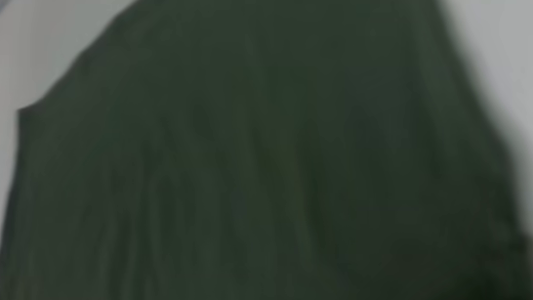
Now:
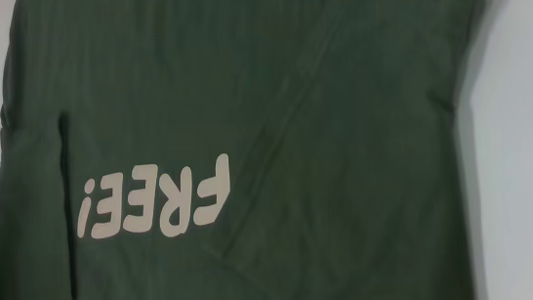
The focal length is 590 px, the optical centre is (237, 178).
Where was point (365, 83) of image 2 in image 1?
out of view
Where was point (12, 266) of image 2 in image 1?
out of view
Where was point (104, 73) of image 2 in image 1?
out of view
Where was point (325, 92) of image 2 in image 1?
out of view
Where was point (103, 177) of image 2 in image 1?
out of view
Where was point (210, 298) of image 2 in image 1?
out of view
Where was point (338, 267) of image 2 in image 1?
out of view
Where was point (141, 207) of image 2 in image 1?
out of view
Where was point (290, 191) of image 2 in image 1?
out of view
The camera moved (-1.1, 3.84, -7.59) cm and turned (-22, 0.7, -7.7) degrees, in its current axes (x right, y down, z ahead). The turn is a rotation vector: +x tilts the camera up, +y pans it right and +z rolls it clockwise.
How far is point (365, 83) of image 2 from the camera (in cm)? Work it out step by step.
Match in image 1: out of view, so can't triangulate
Depth by eye ≈ 34.1 cm
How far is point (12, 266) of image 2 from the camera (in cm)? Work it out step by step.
Match in image 1: out of view, so can't triangulate
Depth by eye ≈ 56.9 cm
